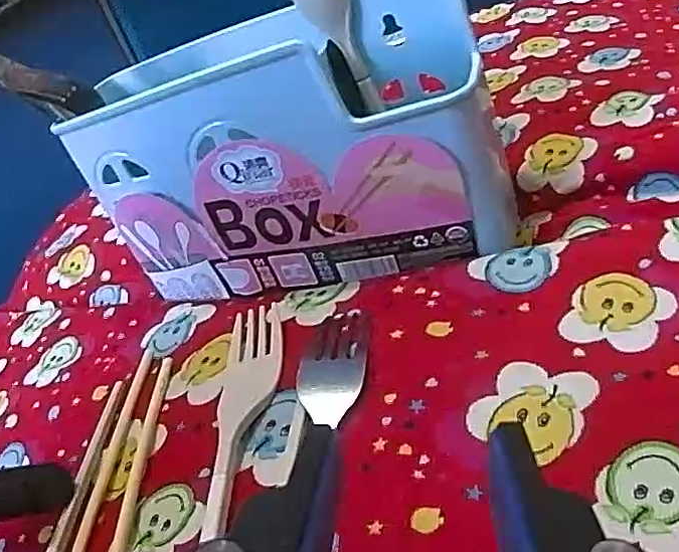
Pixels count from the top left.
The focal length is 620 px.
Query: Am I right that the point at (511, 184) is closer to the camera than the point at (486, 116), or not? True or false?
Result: false
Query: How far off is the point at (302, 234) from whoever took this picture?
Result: about 257 millimeters
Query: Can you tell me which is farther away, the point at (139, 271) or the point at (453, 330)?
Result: the point at (139, 271)
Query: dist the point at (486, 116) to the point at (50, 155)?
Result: about 690 millimeters
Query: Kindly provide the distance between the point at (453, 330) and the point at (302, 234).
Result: about 79 millimeters
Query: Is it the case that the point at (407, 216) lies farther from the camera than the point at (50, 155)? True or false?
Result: false
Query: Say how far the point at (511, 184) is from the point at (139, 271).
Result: about 235 millimeters
